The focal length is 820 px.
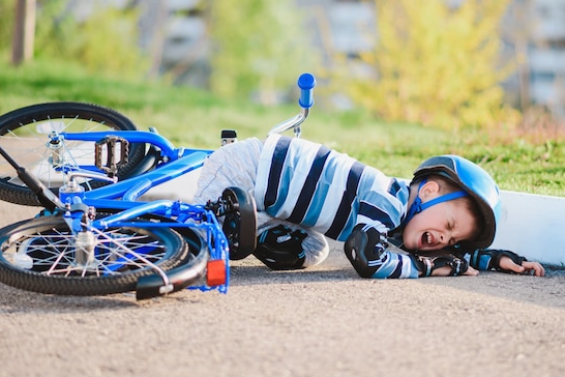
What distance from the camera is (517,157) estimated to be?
257 inches

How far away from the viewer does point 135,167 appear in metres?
4.51

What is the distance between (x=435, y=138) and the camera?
316 inches

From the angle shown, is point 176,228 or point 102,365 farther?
point 176,228

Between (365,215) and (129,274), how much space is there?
1.21 meters

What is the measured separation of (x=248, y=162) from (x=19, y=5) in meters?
9.91

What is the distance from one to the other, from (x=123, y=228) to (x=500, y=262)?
196cm

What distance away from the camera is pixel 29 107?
15.7 feet

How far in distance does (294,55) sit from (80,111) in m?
26.7

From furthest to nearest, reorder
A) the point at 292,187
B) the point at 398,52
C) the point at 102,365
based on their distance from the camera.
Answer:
the point at 398,52 > the point at 292,187 > the point at 102,365

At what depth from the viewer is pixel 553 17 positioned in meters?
41.7

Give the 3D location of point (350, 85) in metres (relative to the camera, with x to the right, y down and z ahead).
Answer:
(1.68, -2.55, 20.33)

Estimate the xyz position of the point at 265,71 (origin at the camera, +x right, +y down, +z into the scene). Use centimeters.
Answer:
(-66, -450, 3167)

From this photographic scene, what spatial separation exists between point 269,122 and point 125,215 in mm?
7442

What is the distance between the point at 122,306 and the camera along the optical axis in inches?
128

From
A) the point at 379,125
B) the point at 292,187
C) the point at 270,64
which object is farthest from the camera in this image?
the point at 270,64

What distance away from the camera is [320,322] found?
3.08 m

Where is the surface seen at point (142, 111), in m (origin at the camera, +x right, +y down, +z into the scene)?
(-1.77, -0.97, 10.31)

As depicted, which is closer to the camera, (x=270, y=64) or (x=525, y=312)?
(x=525, y=312)

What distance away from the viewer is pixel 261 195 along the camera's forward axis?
3.94m

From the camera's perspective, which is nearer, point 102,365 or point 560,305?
point 102,365

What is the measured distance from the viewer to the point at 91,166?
4.59 metres

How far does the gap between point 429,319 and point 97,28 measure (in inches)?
912
